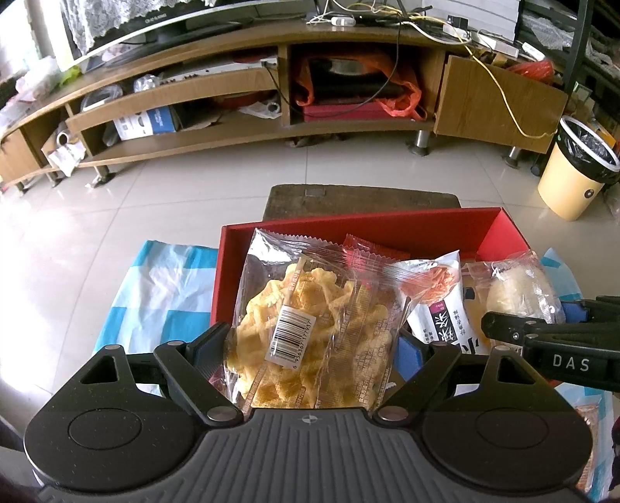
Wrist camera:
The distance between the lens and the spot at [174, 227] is 69 cm.
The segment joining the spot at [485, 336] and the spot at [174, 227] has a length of 72 cm.
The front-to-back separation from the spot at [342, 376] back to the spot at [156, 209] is 62 cm.
